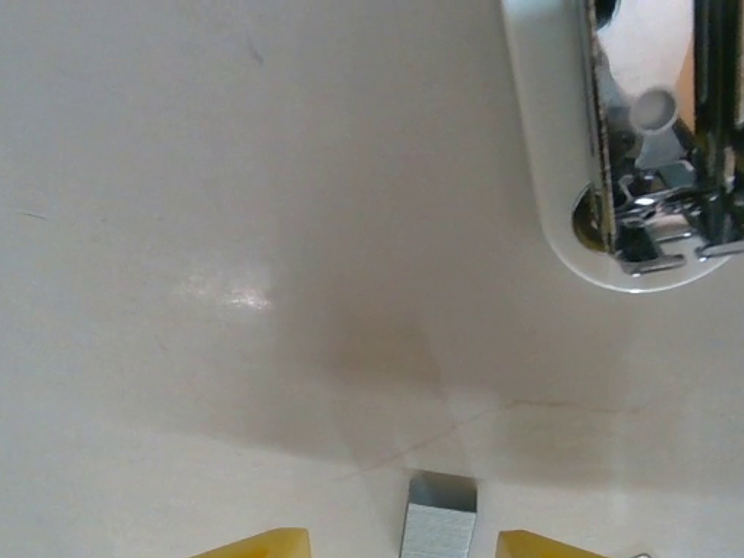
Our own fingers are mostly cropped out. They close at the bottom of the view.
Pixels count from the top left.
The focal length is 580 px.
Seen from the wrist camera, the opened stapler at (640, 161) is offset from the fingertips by 2.6 centimetres to the right.
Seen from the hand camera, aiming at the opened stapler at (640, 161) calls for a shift up.
